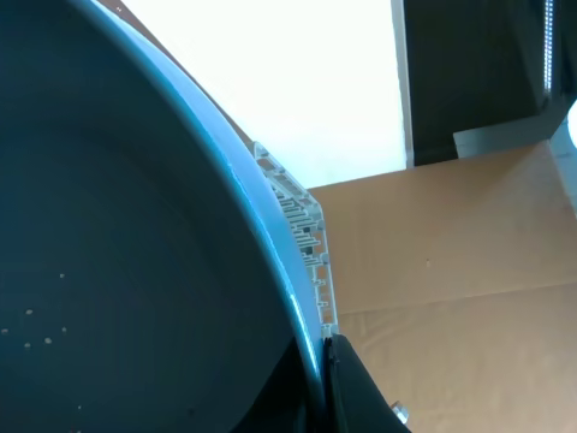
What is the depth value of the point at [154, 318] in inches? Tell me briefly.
The camera is 5 in from the point at [154, 318].
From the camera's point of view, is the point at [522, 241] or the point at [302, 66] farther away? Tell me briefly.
The point at [522, 241], it's more distant.
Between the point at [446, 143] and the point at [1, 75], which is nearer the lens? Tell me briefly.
The point at [1, 75] is the nearer one.
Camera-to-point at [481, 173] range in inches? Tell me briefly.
The point at [481, 173] sits about 44 in away.
